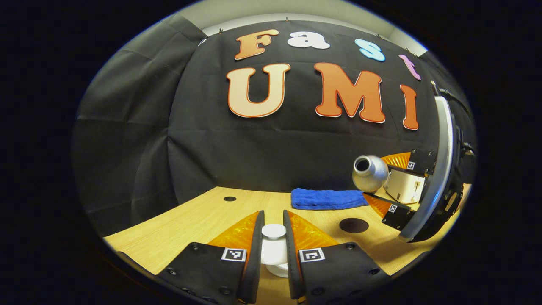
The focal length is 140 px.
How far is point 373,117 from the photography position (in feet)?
1.573

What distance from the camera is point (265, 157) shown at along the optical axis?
0.636 metres

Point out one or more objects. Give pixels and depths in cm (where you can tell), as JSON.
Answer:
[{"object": "white teacup lid", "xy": [273, 232], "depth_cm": 9.8}, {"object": "folded blue cloth", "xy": [328, 198], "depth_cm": 49.1}, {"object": "wooden table", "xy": [199, 220], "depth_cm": 33.8}, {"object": "dark round coaster", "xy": [353, 225], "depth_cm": 31.2}, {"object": "silver water bottle", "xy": [369, 173]}]

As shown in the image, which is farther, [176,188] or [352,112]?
[176,188]

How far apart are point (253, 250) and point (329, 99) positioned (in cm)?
64.7

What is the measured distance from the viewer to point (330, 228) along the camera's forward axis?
0.318 meters

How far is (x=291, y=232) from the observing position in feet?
0.309

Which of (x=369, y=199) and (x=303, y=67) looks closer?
(x=369, y=199)

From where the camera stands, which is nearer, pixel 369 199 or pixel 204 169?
pixel 369 199

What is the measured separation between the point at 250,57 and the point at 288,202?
0.854 meters

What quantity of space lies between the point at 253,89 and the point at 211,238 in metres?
0.687

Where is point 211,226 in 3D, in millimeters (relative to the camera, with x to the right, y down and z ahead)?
(-178, 238, 320)

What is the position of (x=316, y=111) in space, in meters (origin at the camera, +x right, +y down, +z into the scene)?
(0.199, -0.223, 0.559)

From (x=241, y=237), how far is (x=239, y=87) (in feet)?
2.257

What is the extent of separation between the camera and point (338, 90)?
0.508m

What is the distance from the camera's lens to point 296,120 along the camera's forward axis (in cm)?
58.4

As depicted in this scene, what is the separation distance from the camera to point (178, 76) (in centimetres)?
53.1

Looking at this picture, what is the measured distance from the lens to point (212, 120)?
0.613 metres
